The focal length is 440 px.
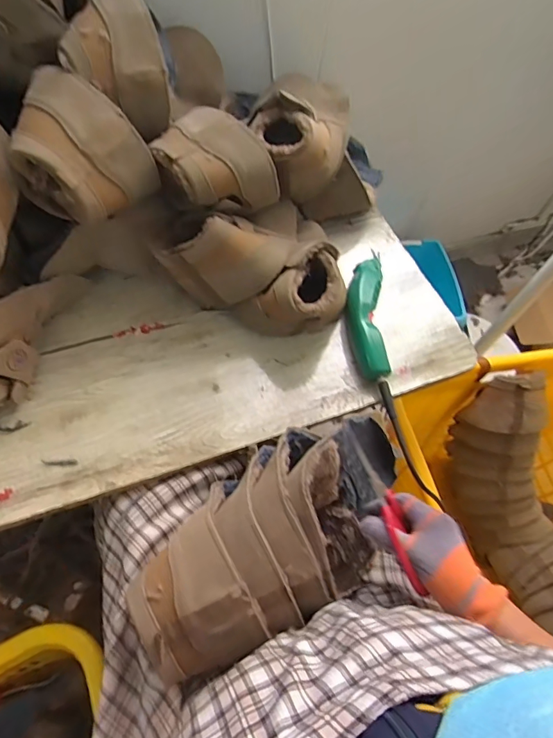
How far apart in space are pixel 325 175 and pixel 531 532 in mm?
837

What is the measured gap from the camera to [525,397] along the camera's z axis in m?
0.81

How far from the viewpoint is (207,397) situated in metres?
0.58

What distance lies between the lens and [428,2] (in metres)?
1.13

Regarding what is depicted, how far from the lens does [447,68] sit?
113.9 cm

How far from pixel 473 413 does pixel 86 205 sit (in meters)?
0.78

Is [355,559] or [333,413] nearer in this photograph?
[355,559]

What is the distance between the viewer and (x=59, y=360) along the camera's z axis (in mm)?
590

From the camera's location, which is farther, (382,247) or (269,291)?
(382,247)

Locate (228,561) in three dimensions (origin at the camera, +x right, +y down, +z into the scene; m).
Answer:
(-0.045, 0.180, 0.408)

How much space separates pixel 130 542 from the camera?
49.0 cm

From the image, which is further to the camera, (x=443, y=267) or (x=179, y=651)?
(x=443, y=267)

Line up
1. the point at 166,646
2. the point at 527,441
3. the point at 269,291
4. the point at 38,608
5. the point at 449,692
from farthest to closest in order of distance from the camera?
the point at 527,441, the point at 38,608, the point at 269,291, the point at 166,646, the point at 449,692

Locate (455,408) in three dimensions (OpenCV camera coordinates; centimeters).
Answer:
(37.9, 8.3, 92.8)

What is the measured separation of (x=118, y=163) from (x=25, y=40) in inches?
7.15

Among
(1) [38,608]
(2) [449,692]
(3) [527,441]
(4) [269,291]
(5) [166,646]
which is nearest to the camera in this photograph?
(2) [449,692]

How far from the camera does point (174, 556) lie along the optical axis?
16.62 inches

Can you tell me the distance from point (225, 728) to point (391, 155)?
1520mm

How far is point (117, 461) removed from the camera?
529mm

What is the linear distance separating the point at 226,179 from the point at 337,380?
29.9cm

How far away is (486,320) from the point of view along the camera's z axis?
4.198 feet

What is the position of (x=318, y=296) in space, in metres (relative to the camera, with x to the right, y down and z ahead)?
(0.055, -0.094, 0.571)

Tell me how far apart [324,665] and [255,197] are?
0.52 metres
